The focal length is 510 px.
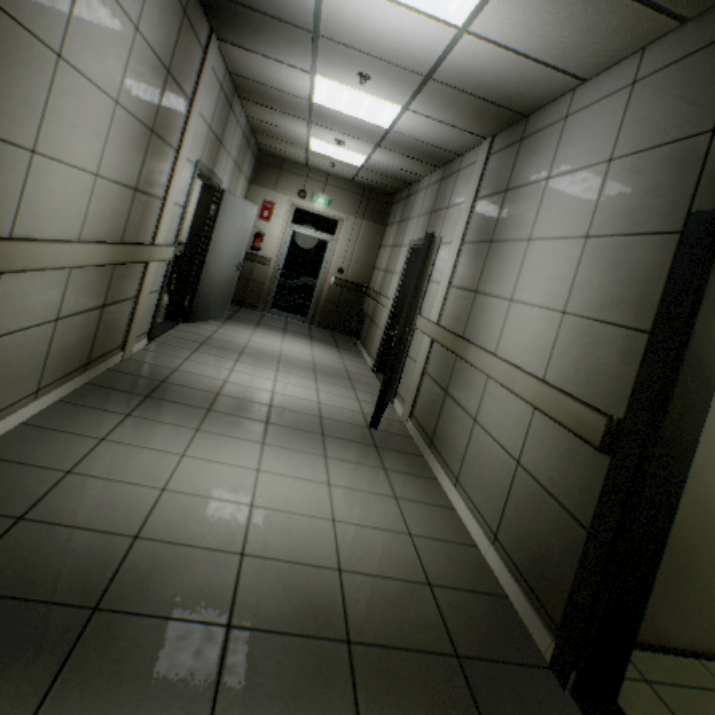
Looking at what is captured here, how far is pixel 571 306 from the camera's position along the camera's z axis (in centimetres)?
300

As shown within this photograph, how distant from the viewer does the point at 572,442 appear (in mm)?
2709

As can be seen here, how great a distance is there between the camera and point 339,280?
37.4 ft

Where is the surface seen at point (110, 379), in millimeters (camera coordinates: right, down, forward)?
(-2088, 156, 4680)

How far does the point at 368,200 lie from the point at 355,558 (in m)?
9.38

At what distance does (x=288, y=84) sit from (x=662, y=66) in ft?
13.7

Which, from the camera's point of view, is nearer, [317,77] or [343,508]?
[343,508]

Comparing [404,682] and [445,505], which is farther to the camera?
[445,505]

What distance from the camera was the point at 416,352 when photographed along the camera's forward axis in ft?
20.1

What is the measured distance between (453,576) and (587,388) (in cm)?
131

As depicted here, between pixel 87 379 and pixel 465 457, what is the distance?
10.2 feet

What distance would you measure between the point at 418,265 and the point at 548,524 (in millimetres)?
2880

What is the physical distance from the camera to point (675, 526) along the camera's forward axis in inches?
93.8

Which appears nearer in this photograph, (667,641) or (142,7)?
(667,641)

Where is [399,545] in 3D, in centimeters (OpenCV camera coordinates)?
(27, 110, 322)

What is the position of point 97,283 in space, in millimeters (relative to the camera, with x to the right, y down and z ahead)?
(-1935, -584, 4035)

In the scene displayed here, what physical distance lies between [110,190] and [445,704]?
3.61 meters

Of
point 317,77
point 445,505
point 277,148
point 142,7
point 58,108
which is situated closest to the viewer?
point 58,108

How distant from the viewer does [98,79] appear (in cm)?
298

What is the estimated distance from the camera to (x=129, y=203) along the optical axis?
4.13m

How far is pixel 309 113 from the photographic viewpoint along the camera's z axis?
658 cm

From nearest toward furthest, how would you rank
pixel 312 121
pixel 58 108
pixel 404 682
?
1. pixel 404 682
2. pixel 58 108
3. pixel 312 121

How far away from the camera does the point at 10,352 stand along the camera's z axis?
309 cm
